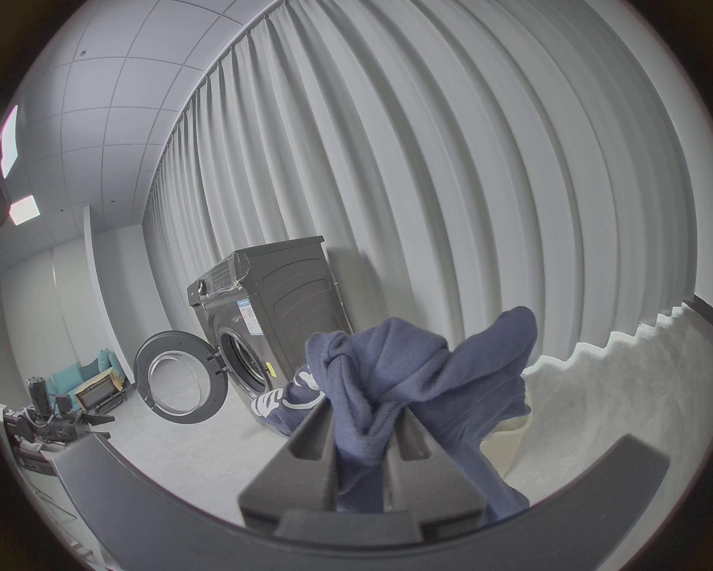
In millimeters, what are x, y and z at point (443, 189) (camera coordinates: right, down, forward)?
(345, -378, 689)

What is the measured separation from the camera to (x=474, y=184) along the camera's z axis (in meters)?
0.627

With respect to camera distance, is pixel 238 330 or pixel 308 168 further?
pixel 308 168

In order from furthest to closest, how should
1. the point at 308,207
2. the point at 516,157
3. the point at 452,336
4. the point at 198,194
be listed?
the point at 198,194
the point at 308,207
the point at 452,336
the point at 516,157

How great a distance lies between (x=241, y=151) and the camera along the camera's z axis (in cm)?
104.7

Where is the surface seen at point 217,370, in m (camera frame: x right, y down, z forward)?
(-0.640, 0.394, 0.721)

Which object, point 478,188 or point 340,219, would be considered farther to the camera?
point 340,219

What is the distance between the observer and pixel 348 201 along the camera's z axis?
34.06 inches

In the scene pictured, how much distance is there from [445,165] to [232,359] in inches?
48.07

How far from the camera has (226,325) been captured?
2.063 ft

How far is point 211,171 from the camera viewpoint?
1.168m

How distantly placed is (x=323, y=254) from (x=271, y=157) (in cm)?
69.1

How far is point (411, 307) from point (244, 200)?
4.023 feet

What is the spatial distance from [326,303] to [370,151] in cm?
71.2

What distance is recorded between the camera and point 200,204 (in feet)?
4.204

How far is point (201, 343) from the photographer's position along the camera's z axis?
697mm

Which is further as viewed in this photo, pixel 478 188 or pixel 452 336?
pixel 452 336

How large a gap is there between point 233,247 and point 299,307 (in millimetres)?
1006

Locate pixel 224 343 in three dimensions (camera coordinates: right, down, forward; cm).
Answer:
(-58.2, 26.1, 72.3)

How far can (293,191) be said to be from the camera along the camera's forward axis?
0.952 metres

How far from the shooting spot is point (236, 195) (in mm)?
1101

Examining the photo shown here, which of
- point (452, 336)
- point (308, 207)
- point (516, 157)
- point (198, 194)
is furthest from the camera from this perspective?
point (198, 194)

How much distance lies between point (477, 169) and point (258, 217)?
3.846ft
